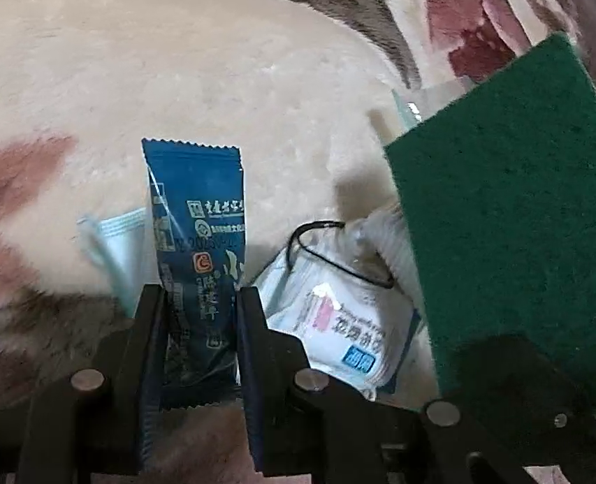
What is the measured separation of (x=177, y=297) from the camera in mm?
115

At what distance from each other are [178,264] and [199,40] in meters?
0.158

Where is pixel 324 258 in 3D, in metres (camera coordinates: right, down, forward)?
(0.013, 0.008, 0.210)

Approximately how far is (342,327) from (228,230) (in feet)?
0.319

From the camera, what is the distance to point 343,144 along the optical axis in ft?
0.806

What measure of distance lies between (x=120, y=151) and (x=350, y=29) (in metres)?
0.182

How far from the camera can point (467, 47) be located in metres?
0.337

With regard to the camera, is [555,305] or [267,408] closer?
[267,408]

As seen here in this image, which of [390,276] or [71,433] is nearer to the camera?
[71,433]

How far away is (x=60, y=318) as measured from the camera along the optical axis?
6.70 inches

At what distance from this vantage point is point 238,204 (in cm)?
12.4

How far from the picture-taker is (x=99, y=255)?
0.183 m

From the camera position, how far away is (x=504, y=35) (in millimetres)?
371

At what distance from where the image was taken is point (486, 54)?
345 millimetres

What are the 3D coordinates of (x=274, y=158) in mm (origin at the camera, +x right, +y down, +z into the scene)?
(-12, -44, 226)

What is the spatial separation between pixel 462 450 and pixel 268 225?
0.166 meters

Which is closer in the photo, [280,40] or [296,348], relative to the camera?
[296,348]

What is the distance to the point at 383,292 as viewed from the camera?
0.218 metres

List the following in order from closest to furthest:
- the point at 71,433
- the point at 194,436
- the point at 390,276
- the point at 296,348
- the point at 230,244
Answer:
the point at 71,433
the point at 296,348
the point at 230,244
the point at 194,436
the point at 390,276

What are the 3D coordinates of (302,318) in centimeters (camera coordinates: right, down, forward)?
(0.3, 3.4, 19.3)

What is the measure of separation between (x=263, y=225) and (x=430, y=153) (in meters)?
0.092

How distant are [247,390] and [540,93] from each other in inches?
5.35

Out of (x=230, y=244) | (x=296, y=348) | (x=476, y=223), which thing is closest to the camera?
(x=296, y=348)
